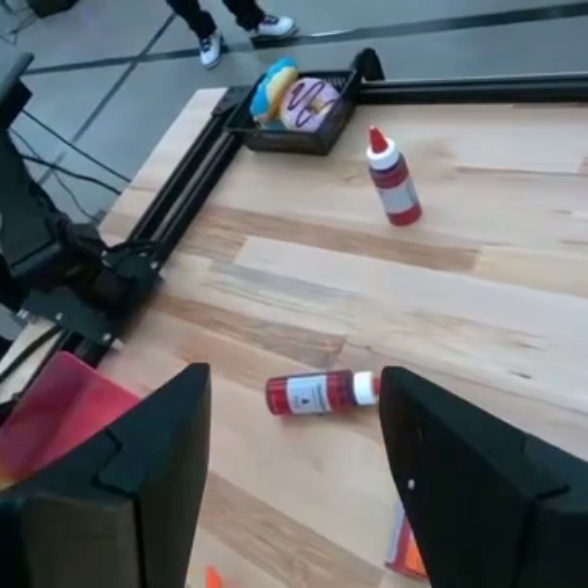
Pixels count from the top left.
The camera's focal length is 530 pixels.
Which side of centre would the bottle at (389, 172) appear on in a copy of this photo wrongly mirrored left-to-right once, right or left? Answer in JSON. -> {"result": "left"}
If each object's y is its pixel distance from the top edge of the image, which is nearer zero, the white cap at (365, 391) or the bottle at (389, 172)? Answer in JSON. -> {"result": "the bottle"}
